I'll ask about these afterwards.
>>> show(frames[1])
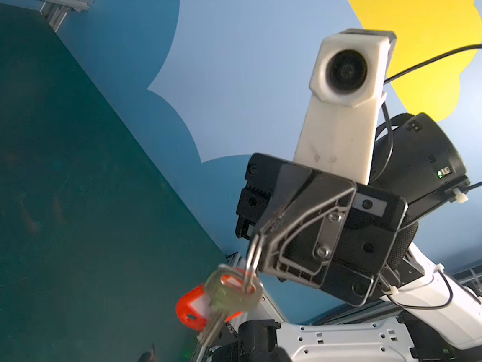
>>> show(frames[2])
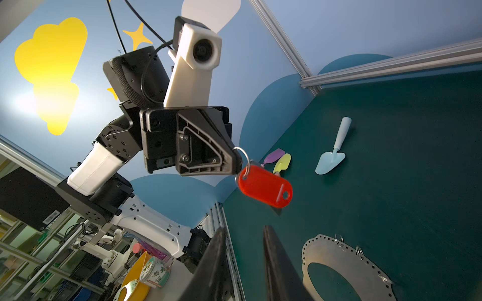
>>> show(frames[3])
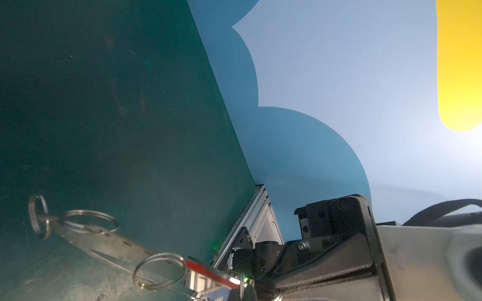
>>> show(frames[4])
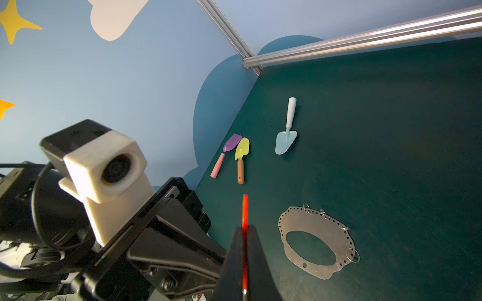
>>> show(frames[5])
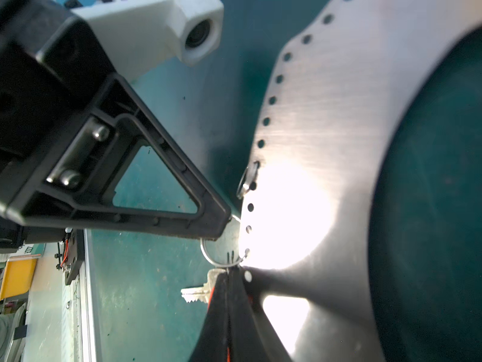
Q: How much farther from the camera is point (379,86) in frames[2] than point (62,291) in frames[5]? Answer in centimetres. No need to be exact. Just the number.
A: 21
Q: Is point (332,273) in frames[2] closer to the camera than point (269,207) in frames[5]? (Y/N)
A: N.
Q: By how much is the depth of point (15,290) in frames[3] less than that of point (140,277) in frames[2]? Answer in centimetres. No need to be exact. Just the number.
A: 48
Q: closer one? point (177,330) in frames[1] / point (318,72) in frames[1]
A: point (318,72) in frames[1]
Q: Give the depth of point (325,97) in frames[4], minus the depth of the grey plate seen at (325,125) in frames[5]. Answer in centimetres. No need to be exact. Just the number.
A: 44
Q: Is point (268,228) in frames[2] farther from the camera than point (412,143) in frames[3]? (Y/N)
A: N.
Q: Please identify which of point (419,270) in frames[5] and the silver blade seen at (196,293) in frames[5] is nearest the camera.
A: point (419,270) in frames[5]
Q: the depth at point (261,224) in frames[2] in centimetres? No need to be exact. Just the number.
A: 53
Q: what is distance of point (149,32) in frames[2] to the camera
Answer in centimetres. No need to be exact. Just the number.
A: 65
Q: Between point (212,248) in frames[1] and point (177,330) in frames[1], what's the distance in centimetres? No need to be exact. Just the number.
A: 24
